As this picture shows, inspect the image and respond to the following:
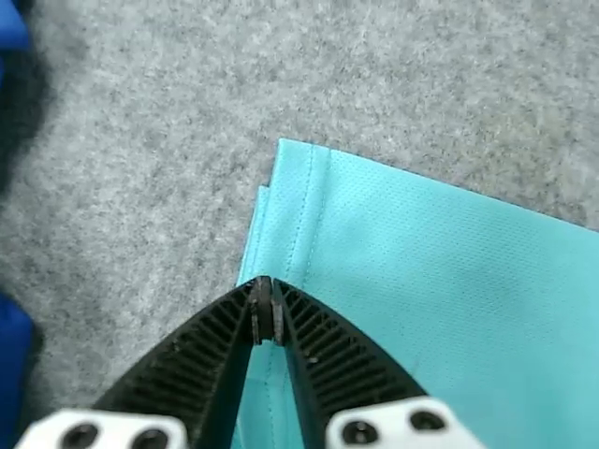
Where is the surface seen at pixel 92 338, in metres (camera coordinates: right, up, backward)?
(-0.066, -0.040, -0.144)

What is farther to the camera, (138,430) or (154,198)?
(154,198)

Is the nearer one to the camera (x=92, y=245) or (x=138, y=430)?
(x=138, y=430)

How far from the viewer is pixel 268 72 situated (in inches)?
6.24

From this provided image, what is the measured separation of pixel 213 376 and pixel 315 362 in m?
0.022

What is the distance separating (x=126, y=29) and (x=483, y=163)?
5.55 inches

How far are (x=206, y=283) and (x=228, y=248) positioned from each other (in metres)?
0.014

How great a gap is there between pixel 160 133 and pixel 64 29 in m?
0.052

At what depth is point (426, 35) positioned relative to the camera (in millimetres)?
165

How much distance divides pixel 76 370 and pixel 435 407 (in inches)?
4.67

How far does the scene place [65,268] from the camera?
0.146 metres

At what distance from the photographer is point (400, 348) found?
0.461ft

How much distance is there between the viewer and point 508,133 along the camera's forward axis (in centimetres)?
16.2

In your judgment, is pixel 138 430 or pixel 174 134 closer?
pixel 138 430

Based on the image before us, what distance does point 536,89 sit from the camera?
0.165 metres

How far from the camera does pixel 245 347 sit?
11.1 cm

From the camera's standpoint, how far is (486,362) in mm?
143

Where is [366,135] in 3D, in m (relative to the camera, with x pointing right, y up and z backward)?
(0.029, 0.031, -0.159)

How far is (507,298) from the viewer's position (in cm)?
14.5

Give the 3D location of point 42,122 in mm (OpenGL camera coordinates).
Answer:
(-87, 34, -152)

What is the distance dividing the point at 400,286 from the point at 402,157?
4.8 cm
